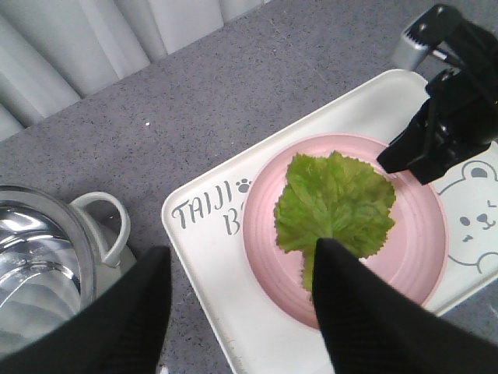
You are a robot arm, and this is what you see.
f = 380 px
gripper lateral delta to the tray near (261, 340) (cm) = right: 2.4
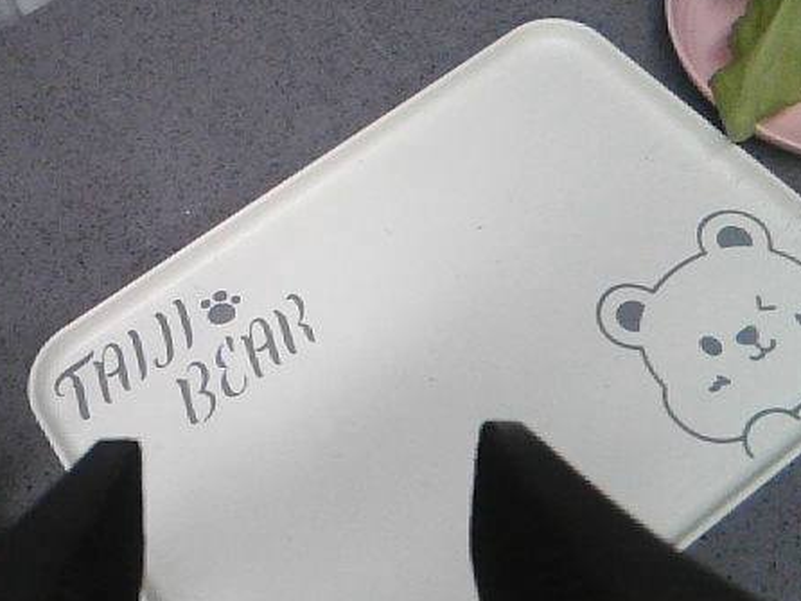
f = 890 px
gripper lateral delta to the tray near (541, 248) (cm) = right: 13.0
